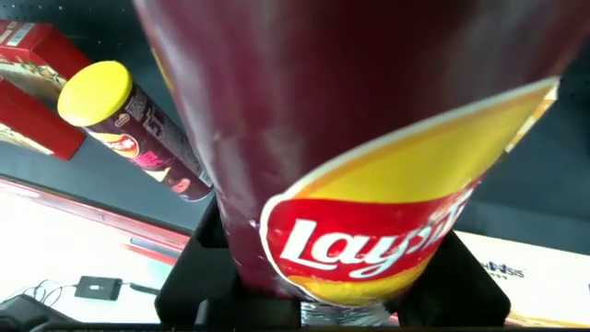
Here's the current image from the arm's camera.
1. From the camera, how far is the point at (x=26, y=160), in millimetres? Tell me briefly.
The camera is 553 mm from the point at (x=26, y=160).
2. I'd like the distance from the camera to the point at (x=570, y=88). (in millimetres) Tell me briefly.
Close to 360 mm.
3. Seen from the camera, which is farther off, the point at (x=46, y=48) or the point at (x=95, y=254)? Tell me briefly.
The point at (x=95, y=254) is the more distant one.
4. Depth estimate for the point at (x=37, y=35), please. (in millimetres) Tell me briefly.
The point at (x=37, y=35) sits about 437 mm away.
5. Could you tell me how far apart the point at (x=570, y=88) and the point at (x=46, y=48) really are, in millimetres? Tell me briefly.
I get 700 mm.
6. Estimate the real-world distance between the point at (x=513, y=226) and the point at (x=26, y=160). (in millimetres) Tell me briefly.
Somewhere around 777 mm.
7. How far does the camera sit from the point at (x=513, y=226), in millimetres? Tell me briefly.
It's 347 mm away.
